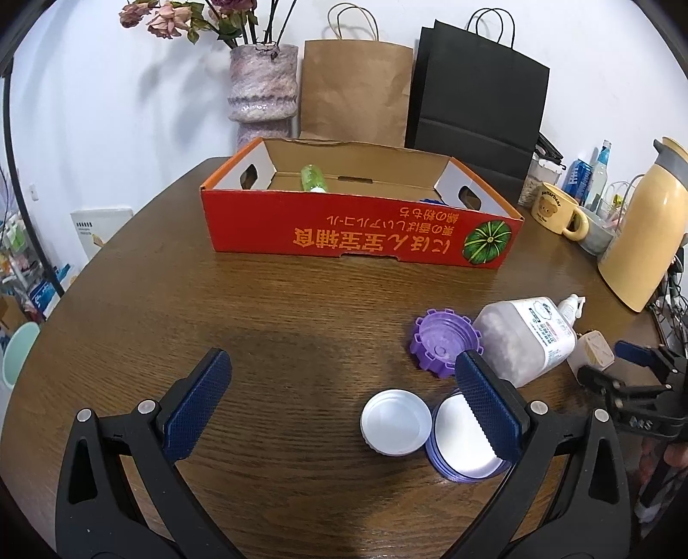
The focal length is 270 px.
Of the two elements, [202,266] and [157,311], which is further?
[202,266]

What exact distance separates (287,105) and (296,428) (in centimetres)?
45.5

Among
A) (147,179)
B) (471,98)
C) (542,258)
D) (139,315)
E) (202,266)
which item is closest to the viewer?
(139,315)

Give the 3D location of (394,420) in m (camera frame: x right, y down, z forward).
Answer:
(0.029, 0.081, 0.127)

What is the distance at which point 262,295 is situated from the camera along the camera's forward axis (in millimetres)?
211

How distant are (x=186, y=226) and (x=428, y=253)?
0.280 meters

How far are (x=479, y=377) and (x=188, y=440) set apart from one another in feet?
0.338

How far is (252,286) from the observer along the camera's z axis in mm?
217

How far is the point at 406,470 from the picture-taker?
0.116m

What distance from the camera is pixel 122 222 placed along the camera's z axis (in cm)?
62.2

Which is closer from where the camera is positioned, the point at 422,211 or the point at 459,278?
the point at 422,211

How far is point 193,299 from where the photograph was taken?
19.8 centimetres

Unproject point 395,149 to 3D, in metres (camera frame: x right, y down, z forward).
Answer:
(0.084, -0.196, 0.386)

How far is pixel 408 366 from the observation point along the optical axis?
0.172 m

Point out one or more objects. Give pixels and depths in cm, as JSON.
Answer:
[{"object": "vase", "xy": [262, 86], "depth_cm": 33.4}, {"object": "red cardboard box", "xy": [361, 232], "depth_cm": 23.5}, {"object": "brown paper bag", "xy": [356, 90], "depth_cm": 38.7}, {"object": "green bottle", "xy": [313, 176], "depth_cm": 34.6}, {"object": "purple-rimmed lid", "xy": [460, 447], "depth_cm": 11.8}, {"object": "white lid", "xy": [396, 422], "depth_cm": 12.7}]

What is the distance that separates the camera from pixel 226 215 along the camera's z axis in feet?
0.711

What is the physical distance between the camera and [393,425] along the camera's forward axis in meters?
0.125

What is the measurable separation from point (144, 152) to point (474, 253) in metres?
0.761
